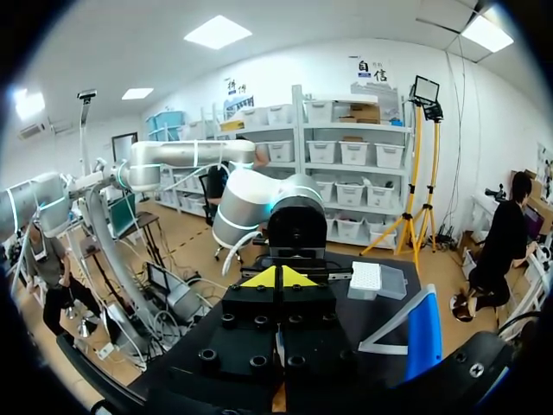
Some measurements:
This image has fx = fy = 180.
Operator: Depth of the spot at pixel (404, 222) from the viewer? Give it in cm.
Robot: Roughly 148.1 centimetres.
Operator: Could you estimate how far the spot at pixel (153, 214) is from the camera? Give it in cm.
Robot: The camera is 132.6 centimetres from the spot at pixel (153, 214).
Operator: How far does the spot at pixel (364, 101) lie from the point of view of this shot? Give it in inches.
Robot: It's about 57.4 inches away.
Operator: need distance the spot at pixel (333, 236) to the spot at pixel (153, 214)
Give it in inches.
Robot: Close to 74.9 inches.
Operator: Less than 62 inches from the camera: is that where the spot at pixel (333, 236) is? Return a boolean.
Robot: false
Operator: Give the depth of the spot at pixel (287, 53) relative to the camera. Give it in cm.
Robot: Its depth is about 191.5 centimetres.
